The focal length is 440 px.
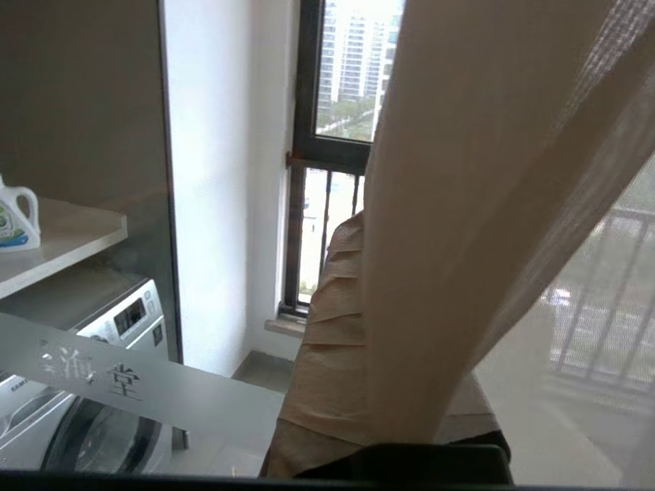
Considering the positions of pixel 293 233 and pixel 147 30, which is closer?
pixel 147 30

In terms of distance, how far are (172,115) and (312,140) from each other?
68.8 centimetres

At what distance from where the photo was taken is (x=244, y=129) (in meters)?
1.592

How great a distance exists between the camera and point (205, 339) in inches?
62.82

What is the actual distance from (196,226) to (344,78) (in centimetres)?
79.0

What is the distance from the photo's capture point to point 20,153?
1346 millimetres

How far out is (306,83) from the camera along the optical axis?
1.709 metres

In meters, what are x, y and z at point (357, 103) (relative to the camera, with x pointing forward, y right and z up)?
(1.692, 0.121, 0.539)

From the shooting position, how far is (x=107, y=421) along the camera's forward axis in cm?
111.8

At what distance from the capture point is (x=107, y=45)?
115.2 centimetres

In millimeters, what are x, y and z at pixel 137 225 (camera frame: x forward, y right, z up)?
(1330, -562, 58)

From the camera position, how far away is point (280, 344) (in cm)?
199.9

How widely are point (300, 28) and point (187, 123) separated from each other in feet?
2.176

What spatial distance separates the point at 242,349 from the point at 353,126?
3.440 ft

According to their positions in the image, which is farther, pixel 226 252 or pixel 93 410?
pixel 226 252

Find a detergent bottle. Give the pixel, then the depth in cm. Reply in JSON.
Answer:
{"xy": [0, 217], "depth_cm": 108.7}

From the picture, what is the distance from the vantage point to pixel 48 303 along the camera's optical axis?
112.3cm
